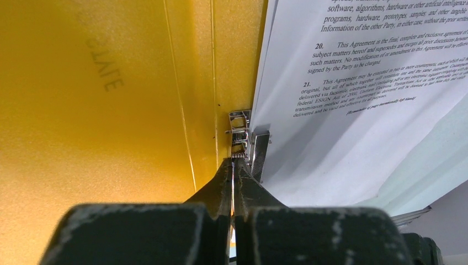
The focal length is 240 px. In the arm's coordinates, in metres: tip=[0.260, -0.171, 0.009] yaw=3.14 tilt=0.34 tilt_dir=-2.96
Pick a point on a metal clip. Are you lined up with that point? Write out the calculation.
Metal clip: pixel (245, 134)
Going straight down, the gripper lands at: (230, 156)
Offset right in the picture ≈ 0.010 m
Offset up in the picture ≈ 0.017 m
Picture right, in the arm's axes = (cos(yaw), sin(yaw)) = (cos(3.14), sin(3.14)) = (-1.000, 0.002)
Picture up, in the arm's axes = (-sin(yaw), cos(yaw)) = (-0.002, -1.000)
Move = offset right * picture right + offset up * picture up = 0.010 * (-1.000, 0.002) + 0.017 * (-0.002, -1.000) = (-0.010, -0.017) m
New position = tip + move = (0.260, -0.171) + (-0.010, -0.017) = (0.250, -0.188) m
Length of the move = sqrt((-0.010)^2 + (-0.017)^2) = 0.01972 m
Lined up (within 0.02 m)? 0.01972 < 0.02, so yes
